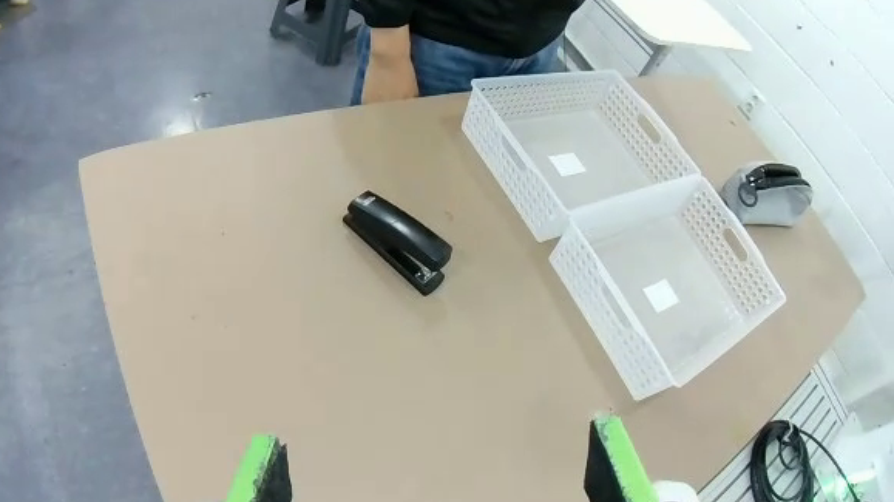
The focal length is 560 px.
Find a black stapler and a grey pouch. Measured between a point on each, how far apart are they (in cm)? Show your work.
Black stapler: at (396, 240), depth: about 54.0 cm
Grey pouch: at (768, 195), depth: about 76.9 cm
Gap across the image: about 60.3 cm
Depth gap = 76.9 - 54.0 = 22.9 cm
Total distance = sqrt(gap across the image^2 + depth gap^2) = sqrt(60.3^2 + 22.9^2) = 64.5 cm
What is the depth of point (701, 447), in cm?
56.0
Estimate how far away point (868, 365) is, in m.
1.520
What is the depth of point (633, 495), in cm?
10.6
